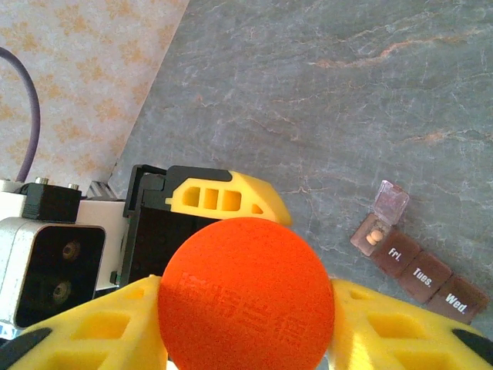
If the image were rotated by 180 degrees, would the pale pill located at (x=375, y=237) lie to the left or right of the round orange cap located at (x=246, y=296)?
left
If this photo were flipped top-to-bottom, would the round orange cap located at (x=246, y=296) appear to the left or right of the pale pill located at (x=375, y=237)?
left
If this photo were printed and then turned round through a half circle, which side would the dark reddish-brown container strip located at (x=420, y=270) be on, right or left?
left
Would it be a mistake to say the dark reddish-brown container strip located at (x=420, y=270) is farther from the camera than the round orange cap located at (x=246, y=296)?
no
For the pale pill located at (x=375, y=237) and the round orange cap located at (x=246, y=296) to be equally far from the camera by moving only the round orange cap located at (x=246, y=296), should the round orange cap located at (x=246, y=296) go toward the camera or away from the camera?
away from the camera
